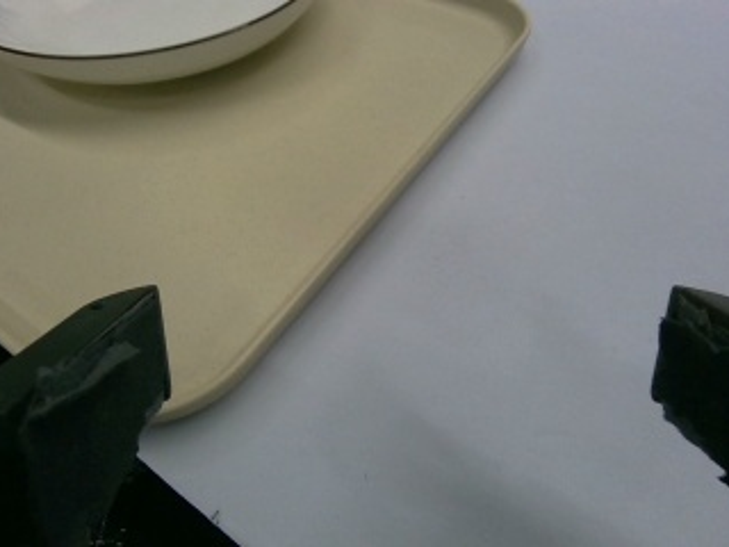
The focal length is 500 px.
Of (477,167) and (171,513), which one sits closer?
(171,513)

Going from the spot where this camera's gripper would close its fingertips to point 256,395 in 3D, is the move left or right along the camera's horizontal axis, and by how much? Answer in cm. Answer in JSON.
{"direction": "left", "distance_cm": 4.2}

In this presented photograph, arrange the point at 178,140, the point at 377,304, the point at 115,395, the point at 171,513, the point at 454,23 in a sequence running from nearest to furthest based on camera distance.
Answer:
1. the point at 115,395
2. the point at 171,513
3. the point at 377,304
4. the point at 178,140
5. the point at 454,23

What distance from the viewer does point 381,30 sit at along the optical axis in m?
0.261

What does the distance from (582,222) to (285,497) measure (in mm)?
140

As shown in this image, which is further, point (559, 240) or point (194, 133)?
point (194, 133)

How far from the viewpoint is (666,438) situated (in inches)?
5.57

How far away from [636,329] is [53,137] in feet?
0.801

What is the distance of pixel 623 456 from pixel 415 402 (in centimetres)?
6.0

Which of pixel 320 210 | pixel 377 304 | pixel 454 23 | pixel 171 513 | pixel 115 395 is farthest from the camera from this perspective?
pixel 454 23

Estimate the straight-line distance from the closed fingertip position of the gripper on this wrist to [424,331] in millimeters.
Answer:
52

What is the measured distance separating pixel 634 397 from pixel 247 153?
168mm

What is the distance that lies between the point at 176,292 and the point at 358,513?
9.2 centimetres

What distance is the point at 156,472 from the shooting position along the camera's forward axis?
0.136m

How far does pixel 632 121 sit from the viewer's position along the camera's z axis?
21.7 centimetres

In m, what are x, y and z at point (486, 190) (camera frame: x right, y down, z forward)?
(0.048, -0.033, 0.196)

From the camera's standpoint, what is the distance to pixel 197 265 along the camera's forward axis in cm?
17.4

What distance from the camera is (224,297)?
0.545 ft

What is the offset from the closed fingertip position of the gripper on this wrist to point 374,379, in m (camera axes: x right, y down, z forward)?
(-0.006, 0.026, 0.040)

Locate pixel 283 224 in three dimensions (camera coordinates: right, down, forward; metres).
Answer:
(-0.030, -0.018, 0.184)

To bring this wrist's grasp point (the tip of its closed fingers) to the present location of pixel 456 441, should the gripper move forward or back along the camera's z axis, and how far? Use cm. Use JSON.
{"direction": "forward", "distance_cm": 2.9}

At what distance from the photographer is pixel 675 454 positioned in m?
0.139

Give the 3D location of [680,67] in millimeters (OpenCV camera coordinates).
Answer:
(156, -102, 242)

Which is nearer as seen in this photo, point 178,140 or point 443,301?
point 443,301

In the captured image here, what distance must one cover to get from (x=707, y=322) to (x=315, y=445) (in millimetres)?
102

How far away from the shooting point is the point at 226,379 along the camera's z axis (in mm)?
146

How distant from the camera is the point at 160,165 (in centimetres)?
20.4
